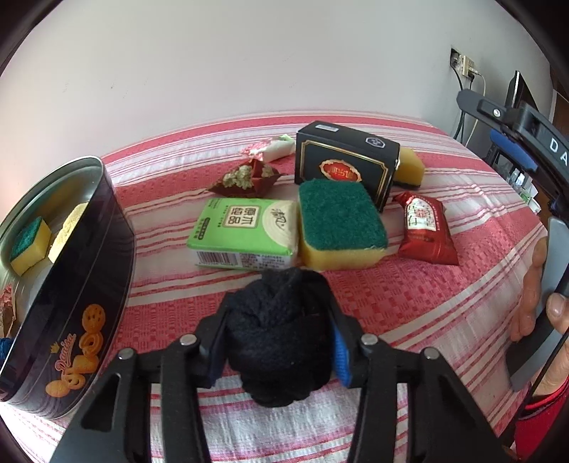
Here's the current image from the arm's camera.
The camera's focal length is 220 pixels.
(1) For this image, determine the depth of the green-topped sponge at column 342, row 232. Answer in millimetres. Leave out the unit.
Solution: 123
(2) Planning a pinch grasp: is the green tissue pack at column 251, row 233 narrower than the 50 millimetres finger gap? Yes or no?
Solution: No
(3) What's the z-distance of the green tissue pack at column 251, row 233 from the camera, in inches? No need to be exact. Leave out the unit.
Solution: 5
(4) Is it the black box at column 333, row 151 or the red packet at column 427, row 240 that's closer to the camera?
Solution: red packet
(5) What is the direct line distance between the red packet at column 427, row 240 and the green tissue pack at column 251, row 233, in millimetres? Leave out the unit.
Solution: 123
